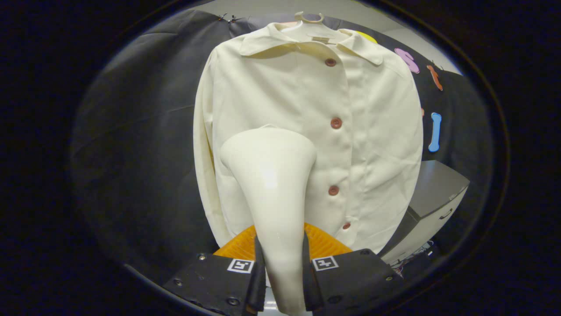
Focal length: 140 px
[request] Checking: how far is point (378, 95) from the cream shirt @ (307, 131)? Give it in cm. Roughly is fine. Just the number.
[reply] 13
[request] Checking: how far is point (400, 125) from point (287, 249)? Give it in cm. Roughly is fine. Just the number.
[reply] 23
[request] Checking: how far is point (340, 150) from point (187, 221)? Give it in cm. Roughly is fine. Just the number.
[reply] 47
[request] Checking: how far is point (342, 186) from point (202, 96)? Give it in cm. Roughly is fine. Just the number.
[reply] 25
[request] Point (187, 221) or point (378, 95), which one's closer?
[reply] point (378, 95)
